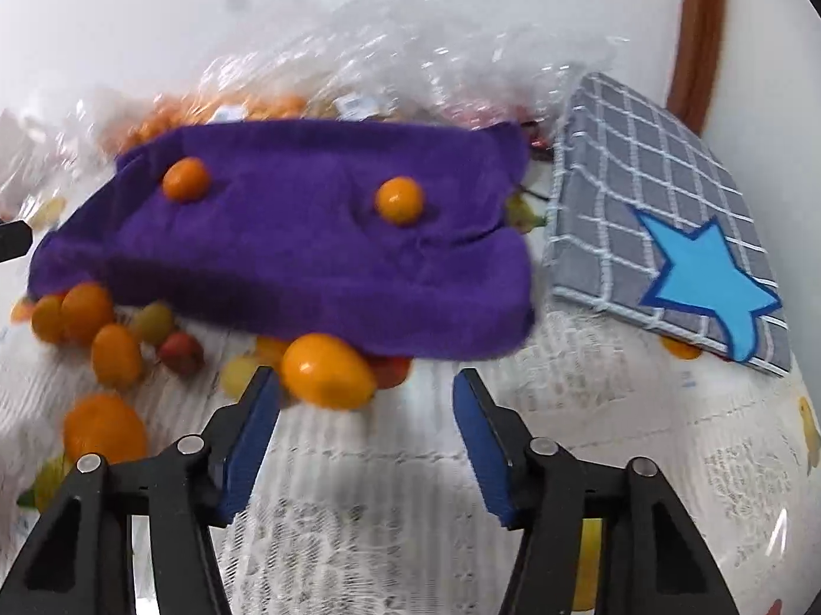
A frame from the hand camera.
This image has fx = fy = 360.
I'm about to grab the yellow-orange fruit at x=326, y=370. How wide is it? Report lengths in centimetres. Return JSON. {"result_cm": 4.3}
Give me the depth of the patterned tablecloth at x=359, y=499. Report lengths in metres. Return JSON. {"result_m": 0.130}
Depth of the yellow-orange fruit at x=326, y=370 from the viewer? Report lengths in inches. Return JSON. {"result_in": 5.9}
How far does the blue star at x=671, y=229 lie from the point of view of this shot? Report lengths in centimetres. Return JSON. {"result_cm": 21.4}
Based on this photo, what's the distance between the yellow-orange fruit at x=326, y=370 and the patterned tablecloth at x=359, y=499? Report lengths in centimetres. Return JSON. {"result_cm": 5.7}
